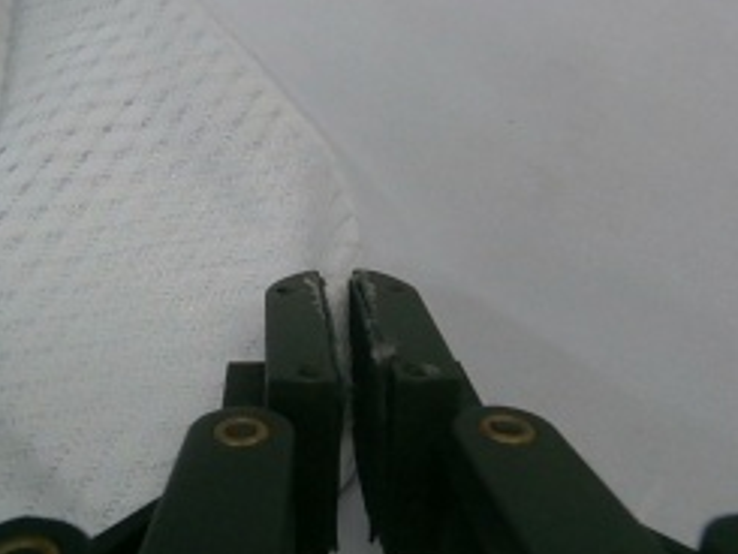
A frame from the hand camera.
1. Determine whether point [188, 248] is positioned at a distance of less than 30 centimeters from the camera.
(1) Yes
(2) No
(1) Yes
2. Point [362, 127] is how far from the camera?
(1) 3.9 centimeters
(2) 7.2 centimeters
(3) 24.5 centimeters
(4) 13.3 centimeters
(4) 13.3 centimeters
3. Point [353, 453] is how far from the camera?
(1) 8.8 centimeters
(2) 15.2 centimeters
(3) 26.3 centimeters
(1) 8.8 centimeters
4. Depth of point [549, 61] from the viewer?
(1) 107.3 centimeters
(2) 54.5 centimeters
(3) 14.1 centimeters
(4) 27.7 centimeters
(3) 14.1 centimeters
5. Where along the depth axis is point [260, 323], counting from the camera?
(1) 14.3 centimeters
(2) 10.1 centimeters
(2) 10.1 centimeters
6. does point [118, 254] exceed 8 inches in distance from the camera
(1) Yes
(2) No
(2) No
